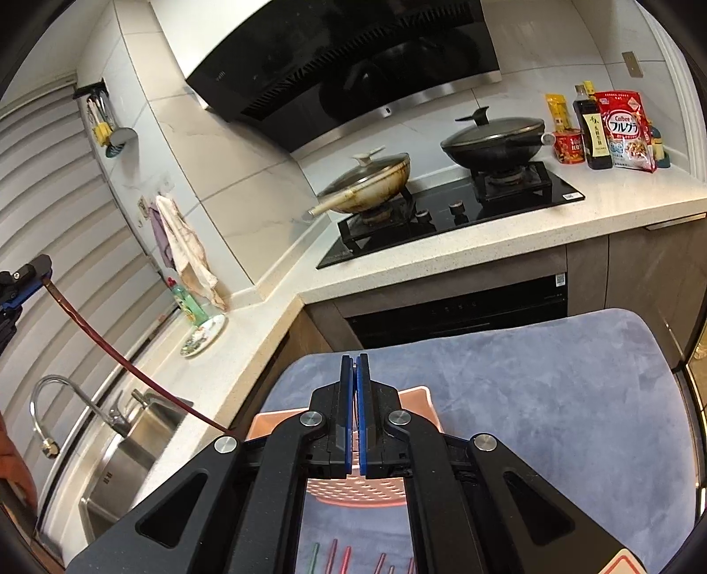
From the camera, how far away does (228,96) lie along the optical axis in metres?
0.637

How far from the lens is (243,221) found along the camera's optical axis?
788mm

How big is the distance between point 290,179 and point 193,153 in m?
0.464

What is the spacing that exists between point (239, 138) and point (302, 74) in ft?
1.074

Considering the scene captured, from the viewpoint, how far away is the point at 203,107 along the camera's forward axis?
0.656 meters

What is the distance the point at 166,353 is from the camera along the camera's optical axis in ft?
2.821

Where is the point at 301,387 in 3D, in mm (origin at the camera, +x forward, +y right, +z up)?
(497, -103, -174)

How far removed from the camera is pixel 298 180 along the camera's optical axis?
3.566 ft

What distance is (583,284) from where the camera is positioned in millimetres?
478

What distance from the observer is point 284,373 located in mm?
569

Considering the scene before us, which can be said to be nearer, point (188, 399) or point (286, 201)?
point (188, 399)

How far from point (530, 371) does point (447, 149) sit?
60.7cm

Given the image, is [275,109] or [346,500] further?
[275,109]

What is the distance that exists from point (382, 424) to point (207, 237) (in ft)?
2.661

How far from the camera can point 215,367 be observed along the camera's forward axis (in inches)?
23.77

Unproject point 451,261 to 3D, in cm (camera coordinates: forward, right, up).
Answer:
(54.5, 20.0, 7.4)

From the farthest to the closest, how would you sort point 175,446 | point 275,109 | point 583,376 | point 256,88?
1. point 275,109
2. point 256,88
3. point 175,446
4. point 583,376
